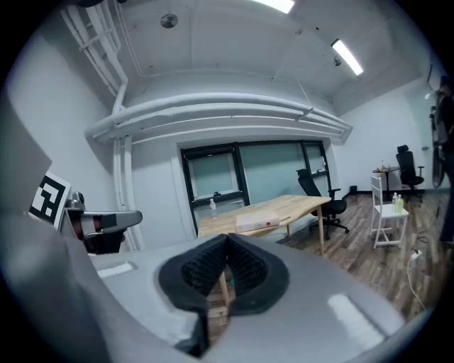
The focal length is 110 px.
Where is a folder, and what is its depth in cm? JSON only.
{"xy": [257, 221], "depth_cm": 73.8}
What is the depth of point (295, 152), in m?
2.214
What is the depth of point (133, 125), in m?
0.963
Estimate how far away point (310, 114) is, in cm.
154.9
